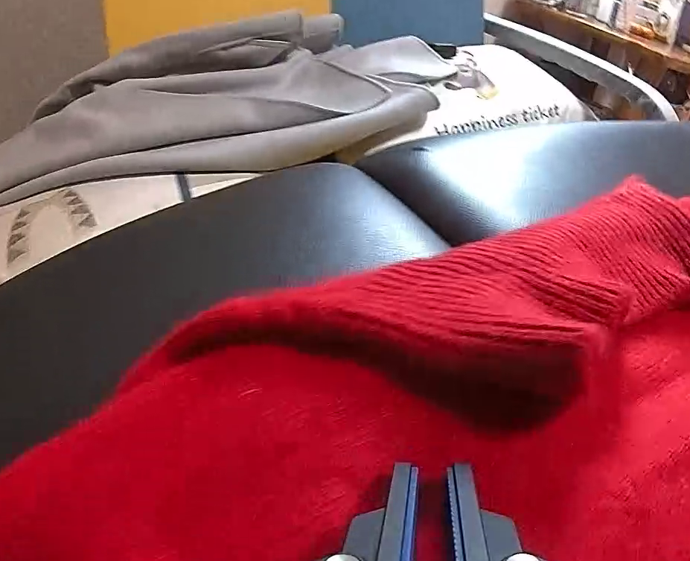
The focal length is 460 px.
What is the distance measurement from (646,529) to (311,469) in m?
0.097

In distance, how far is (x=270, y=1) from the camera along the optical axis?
66.1cm

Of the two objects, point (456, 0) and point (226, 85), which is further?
point (456, 0)

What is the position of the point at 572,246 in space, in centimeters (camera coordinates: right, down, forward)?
(9.1, -1.6, 16.9)

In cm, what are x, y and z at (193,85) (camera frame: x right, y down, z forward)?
(-21.2, -26.6, 55.8)

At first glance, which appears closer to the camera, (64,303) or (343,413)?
(343,413)

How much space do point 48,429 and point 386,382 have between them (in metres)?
0.152

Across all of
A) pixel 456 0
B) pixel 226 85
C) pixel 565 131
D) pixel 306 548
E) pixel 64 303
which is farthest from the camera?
pixel 456 0

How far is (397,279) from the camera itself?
15.6 cm

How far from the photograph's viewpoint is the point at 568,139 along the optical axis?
364 mm

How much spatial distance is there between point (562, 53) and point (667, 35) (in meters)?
0.824

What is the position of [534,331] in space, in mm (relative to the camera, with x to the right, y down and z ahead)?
(54, 14, 122)

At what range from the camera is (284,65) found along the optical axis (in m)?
0.638

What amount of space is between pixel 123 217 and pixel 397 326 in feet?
1.365

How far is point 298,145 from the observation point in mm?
536

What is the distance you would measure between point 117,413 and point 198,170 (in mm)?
411

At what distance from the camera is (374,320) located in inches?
5.51

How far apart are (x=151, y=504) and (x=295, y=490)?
4.5 cm

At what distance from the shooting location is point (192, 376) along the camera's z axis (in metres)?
0.147

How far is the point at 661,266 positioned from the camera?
0.171m

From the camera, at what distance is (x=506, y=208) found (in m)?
0.272

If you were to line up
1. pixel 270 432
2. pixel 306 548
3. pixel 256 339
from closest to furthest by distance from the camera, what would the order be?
pixel 306 548
pixel 270 432
pixel 256 339

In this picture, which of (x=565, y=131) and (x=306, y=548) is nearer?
(x=306, y=548)
